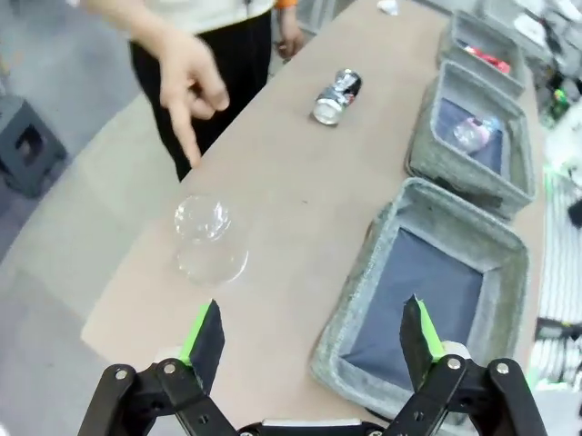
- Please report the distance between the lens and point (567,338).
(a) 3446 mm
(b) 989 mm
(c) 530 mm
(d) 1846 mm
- (c)
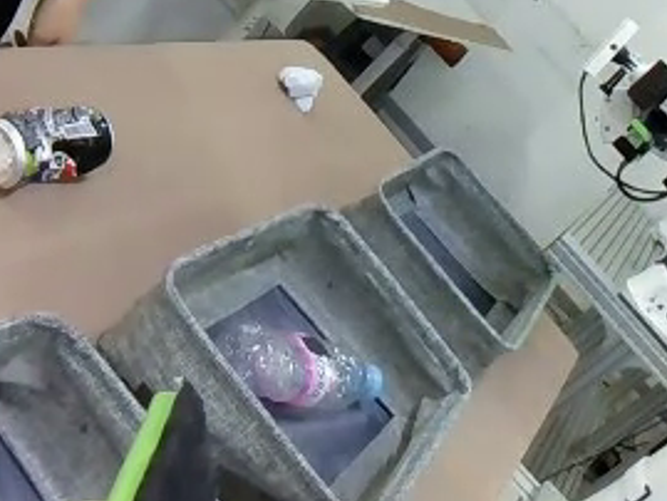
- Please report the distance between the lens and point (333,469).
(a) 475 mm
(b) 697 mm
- (b)
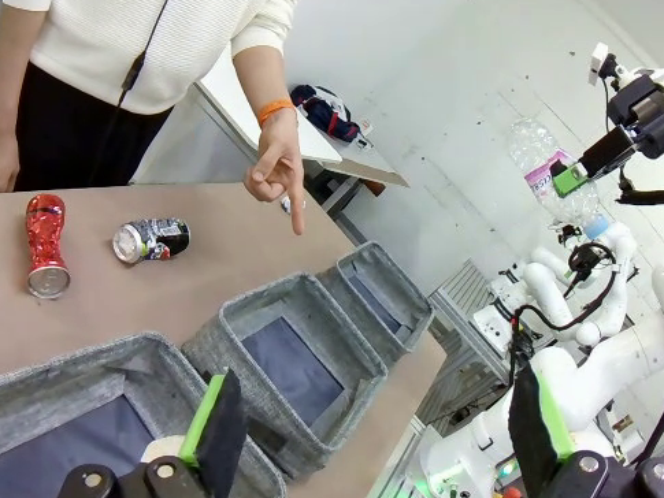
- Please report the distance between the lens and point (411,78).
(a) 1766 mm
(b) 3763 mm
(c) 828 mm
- (b)
